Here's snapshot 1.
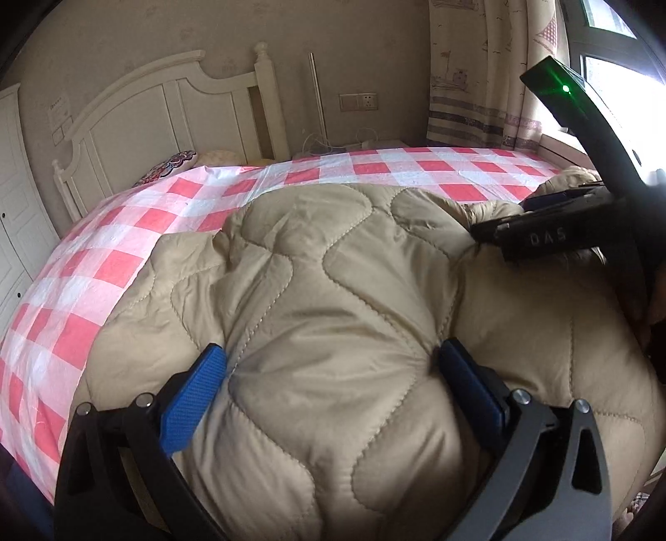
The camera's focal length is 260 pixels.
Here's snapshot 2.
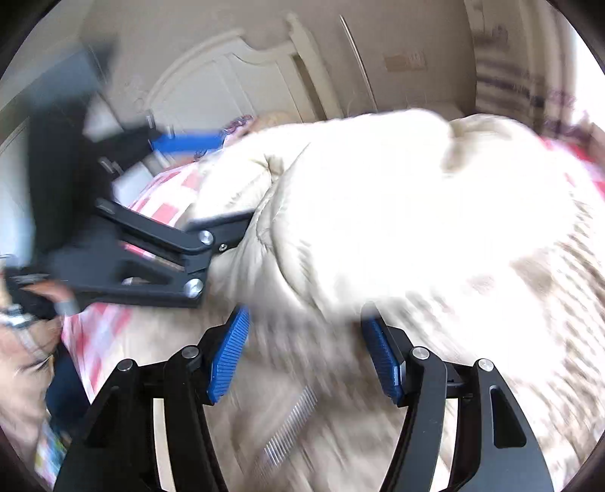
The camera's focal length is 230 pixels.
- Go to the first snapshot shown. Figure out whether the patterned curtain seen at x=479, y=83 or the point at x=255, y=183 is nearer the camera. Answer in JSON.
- {"estimate": "point at x=255, y=183"}
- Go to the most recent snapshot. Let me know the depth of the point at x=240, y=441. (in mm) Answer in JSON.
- {"estimate_mm": 113}
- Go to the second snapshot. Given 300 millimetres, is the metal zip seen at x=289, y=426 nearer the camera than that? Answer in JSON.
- {"estimate": true}
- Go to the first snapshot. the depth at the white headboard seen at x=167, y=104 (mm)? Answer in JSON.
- {"estimate_mm": 808}
